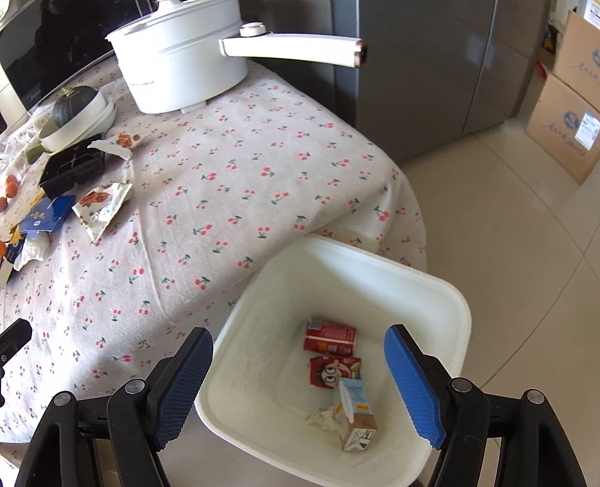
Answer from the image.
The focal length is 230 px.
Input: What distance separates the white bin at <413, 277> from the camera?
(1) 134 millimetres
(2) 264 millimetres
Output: (2)
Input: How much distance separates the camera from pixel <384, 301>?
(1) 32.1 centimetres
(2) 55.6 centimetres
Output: (1)
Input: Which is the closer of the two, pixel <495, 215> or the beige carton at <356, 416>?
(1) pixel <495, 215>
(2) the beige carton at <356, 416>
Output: (2)
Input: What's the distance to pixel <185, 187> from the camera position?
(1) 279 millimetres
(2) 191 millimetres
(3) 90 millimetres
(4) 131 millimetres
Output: (1)
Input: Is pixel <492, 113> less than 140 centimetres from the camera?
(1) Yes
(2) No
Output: (1)
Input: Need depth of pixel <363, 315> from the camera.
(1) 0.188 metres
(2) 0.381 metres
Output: (2)
